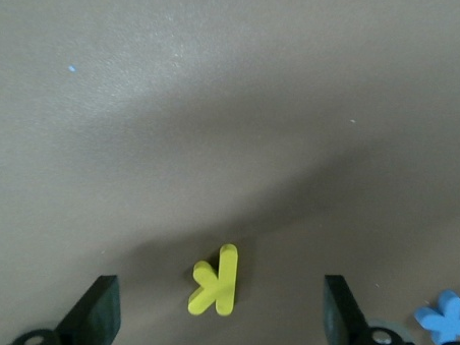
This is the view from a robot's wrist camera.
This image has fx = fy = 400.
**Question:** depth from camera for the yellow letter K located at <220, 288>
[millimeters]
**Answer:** Estimated at 192 millimeters.

